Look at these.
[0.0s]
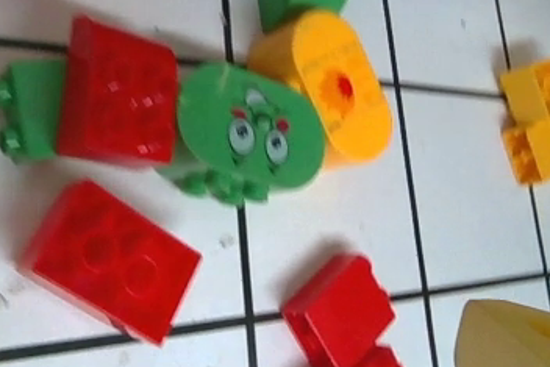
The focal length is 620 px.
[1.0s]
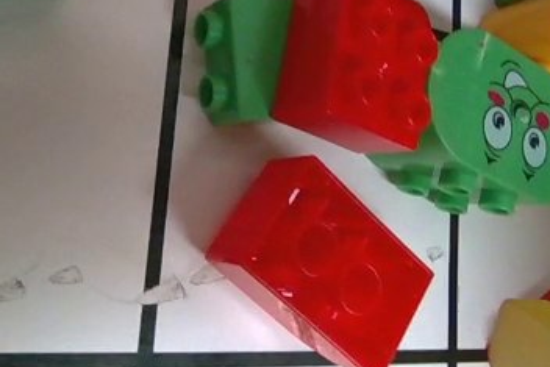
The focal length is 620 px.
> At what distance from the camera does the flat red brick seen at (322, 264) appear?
14.5 cm
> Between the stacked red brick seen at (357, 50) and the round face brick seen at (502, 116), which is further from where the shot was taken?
The round face brick
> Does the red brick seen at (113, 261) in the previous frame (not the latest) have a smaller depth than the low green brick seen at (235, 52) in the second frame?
No
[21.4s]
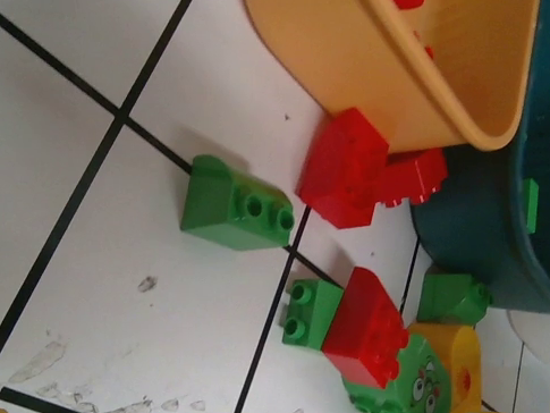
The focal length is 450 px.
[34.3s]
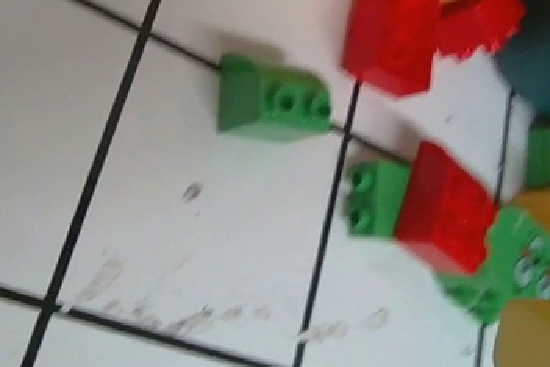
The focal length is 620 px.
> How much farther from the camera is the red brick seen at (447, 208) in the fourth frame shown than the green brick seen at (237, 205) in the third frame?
8.5 cm
